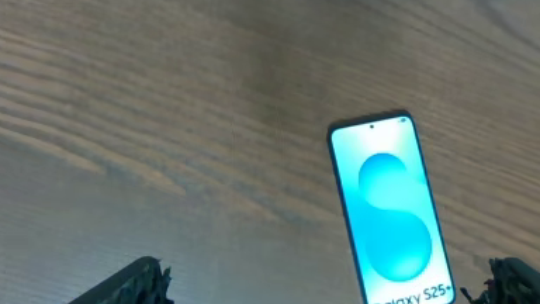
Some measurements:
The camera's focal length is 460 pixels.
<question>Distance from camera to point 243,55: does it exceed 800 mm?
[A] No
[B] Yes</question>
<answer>A</answer>
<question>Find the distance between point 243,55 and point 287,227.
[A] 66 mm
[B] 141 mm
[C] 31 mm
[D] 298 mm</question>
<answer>B</answer>
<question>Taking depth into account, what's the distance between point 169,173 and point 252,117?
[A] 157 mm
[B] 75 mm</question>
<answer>B</answer>
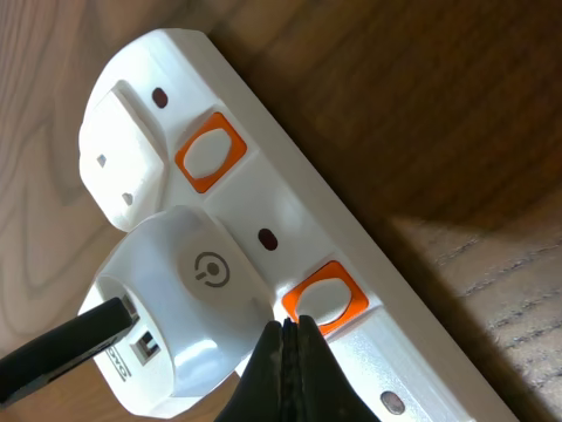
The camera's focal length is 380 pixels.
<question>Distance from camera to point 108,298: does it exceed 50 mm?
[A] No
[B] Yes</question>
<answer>B</answer>
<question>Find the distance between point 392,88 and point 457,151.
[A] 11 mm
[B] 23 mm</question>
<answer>B</answer>
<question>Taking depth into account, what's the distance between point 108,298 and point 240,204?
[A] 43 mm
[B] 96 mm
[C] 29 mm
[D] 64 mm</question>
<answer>A</answer>
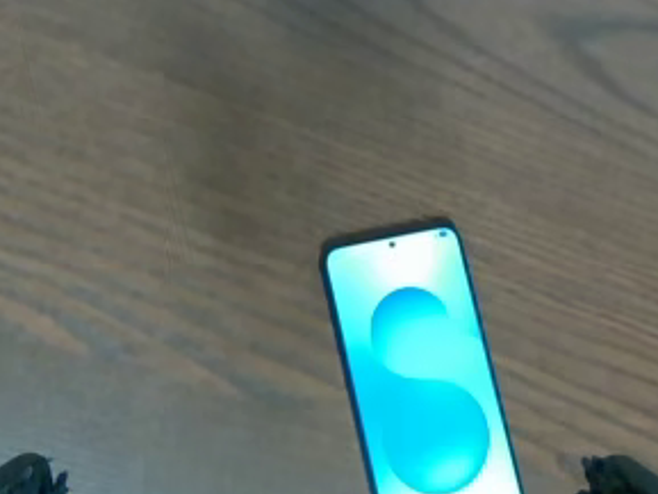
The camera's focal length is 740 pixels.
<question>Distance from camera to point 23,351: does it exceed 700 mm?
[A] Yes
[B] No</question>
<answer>B</answer>
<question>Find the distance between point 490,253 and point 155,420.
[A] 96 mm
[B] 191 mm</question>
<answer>B</answer>
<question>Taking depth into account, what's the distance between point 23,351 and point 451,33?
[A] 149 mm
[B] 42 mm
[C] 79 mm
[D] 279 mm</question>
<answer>D</answer>
